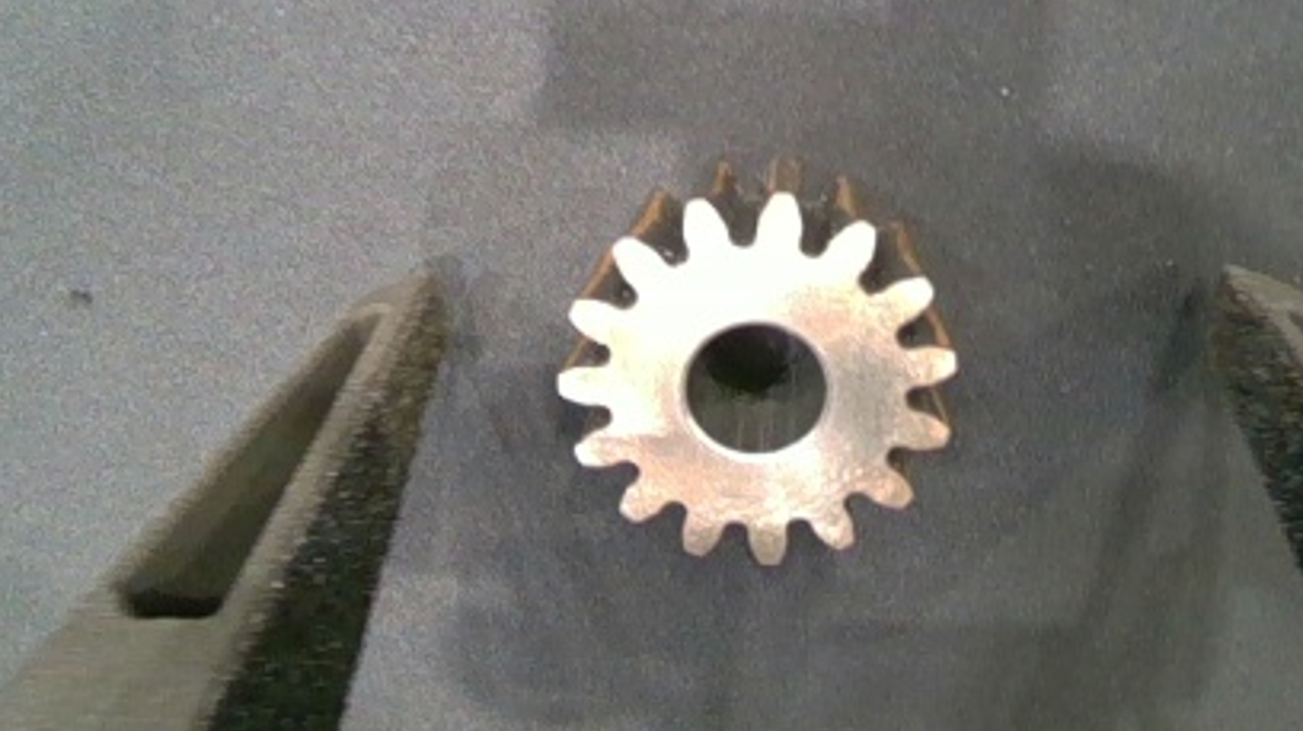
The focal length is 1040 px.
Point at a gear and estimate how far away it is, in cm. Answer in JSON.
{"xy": [761, 375], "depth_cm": 12.8}
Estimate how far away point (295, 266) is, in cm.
13.4
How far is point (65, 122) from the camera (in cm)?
12.9
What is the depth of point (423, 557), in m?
0.15
